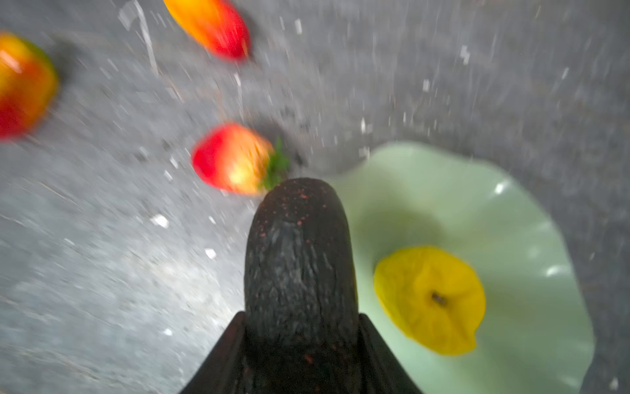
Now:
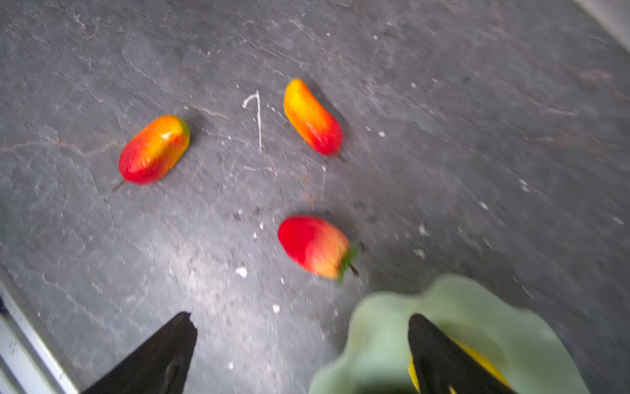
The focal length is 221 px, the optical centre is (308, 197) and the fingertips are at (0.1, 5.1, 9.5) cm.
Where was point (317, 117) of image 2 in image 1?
[208, 7]
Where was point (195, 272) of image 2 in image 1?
[101, 234]
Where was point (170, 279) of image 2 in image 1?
[70, 251]
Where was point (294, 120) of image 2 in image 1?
[184, 21]
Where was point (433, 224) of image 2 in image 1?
[374, 118]
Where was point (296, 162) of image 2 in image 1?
[201, 78]
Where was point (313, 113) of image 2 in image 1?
[202, 4]
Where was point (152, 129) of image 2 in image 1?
out of view
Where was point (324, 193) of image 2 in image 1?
[243, 108]
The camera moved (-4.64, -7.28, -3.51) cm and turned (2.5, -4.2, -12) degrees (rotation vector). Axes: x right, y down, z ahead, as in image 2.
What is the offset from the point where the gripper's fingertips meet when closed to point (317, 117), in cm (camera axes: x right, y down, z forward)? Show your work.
Match in image 1: (208, 7)
Lens distortion: small
With the camera's turn undone = (208, 7) rotated by (-2.5, 4.2, 12) degrees = (268, 13)
Shift in y = 13 - 117 = -104 px
Pixels from centre = 13 - 197 = -184 px
Depth = (focal length · move down - pixels from centre · move ahead) / shift = (221 · (-7.28) - (-184) · (-3.51)) / (-104) = (-1608.88 - 645.84) / (-104) = -2254.72 / (-104) = 21.7 cm
Right of the camera ≈ 0.9 cm
Down from the camera ≈ -7.3 cm
From the fingertips = (right, down, depth) - fingertips = (0.9, -7.3, 21.7) - (0.1, 5.1, 9.5) = (0.8, -12.4, 12.2) cm
Between the fingers? no
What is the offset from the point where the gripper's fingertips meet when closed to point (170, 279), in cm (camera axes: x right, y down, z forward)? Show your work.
Match in image 1: (70, 251)
Lens distortion: small
With the camera's turn undone = (70, 251) rotated by (-2.5, 4.2, 12) degrees = (95, 211)
Shift in x = 95 - 170 = -75 px
Pixels from centre = 95 - 308 = -213 px
Depth = (focal length · move right - pixels from centre · move ahead) / shift = (221 · (-4.64) - (-213) · (-3.51)) / (-75) = (-1025.44 - 747.63) / (-75) = -1773.07 / (-75) = 23.6 cm
Right of the camera ≈ -14.7 cm
Down from the camera ≈ 8.3 cm
From the fingertips = (right, down, depth) - fingertips = (-14.7, 8.3, 23.6) - (0.1, 5.1, 9.5) = (-14.8, 3.2, 14.1) cm
Between the fingers? no
